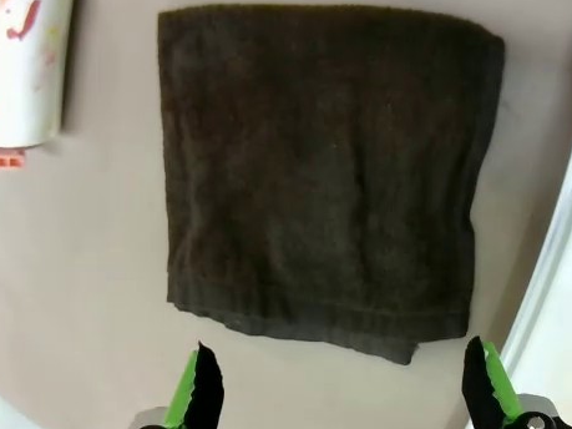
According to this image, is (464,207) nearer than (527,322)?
No

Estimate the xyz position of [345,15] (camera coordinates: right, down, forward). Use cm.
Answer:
(2.5, -8.8, 18.8)

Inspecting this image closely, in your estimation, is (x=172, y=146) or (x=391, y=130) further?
(x=172, y=146)

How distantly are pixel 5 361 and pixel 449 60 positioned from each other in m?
0.482

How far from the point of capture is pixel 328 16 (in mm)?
191

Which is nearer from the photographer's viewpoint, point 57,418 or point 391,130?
point 391,130

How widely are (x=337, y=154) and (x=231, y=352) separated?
0.469 feet

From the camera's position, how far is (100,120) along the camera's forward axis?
0.867 feet

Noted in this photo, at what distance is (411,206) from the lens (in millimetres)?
196

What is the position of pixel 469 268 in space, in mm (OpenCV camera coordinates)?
(85, 25, 200)

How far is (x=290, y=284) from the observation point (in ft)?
0.737

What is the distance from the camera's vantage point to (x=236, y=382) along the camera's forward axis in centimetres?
27.7

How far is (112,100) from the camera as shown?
257mm

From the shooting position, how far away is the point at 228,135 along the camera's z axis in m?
0.223

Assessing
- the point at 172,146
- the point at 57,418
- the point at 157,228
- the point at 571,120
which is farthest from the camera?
the point at 57,418

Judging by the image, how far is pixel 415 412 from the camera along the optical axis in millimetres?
235

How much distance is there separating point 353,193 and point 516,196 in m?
0.075

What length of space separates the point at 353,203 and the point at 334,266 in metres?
0.032

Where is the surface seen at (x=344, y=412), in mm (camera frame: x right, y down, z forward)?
(33, 118, 252)

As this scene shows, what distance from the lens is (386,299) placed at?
0.684 feet

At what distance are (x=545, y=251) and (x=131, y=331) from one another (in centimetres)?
26.4

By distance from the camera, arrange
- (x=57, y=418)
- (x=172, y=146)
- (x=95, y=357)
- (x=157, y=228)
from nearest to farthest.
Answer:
1. (x=172, y=146)
2. (x=157, y=228)
3. (x=95, y=357)
4. (x=57, y=418)

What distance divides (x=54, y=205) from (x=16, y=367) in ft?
0.708
